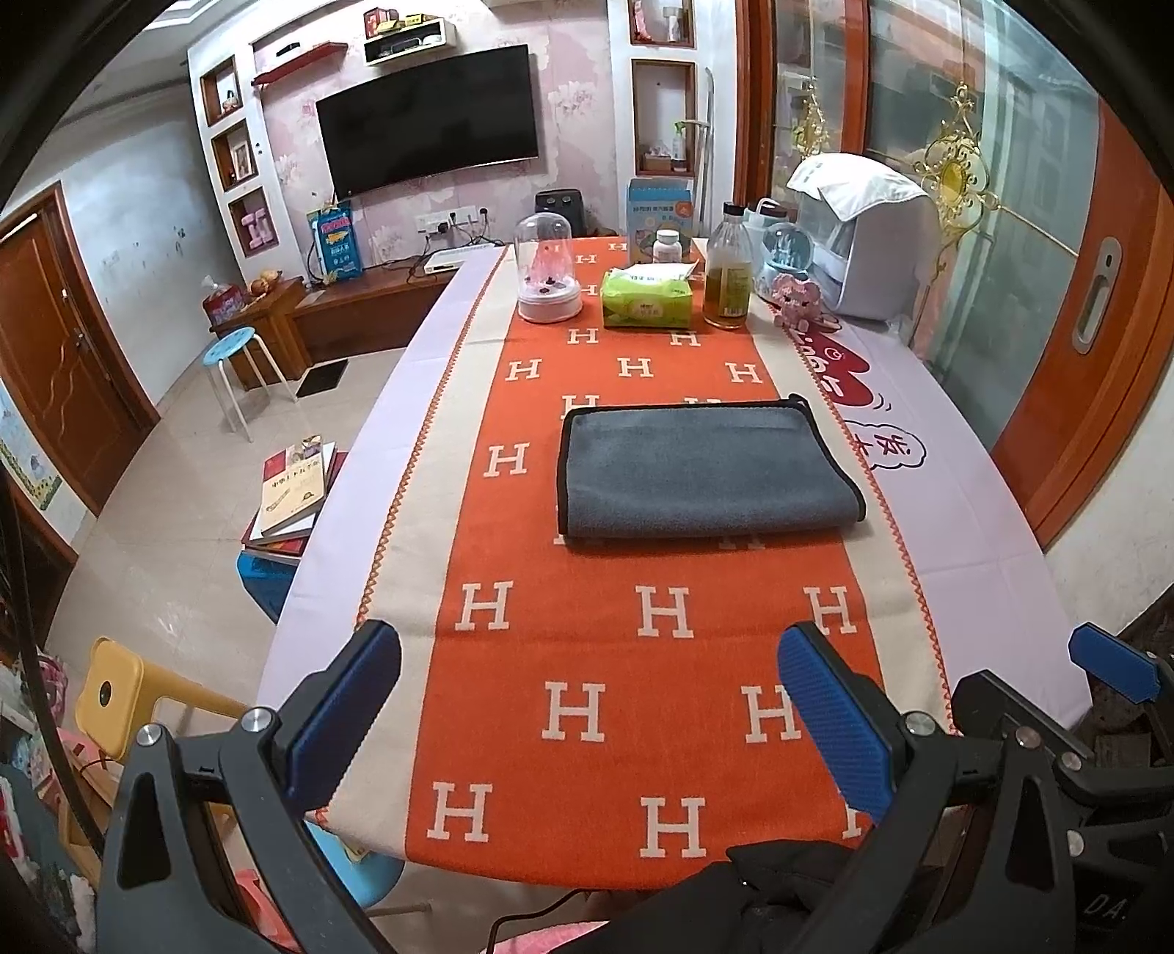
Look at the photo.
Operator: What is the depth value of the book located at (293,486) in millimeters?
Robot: 736
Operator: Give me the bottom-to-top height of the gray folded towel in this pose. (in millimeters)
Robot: 33
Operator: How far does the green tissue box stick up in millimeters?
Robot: 73
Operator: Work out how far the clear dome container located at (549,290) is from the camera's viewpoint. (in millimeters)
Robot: 664
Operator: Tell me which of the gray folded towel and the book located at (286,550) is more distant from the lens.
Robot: book
